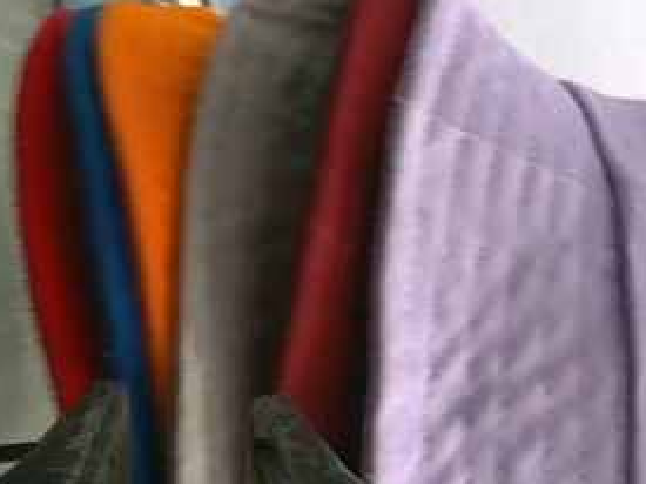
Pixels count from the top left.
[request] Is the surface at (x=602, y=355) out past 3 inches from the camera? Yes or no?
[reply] yes
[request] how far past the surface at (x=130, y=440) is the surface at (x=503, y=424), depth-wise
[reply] 1.0 inches
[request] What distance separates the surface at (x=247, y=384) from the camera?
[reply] 6.3 inches
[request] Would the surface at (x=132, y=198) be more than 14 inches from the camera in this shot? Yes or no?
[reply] no
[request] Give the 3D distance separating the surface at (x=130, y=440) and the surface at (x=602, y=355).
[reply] 3.2 inches
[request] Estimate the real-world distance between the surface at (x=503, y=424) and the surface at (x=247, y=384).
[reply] 1.7 inches
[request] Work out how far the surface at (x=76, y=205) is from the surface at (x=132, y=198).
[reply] 0.6 inches
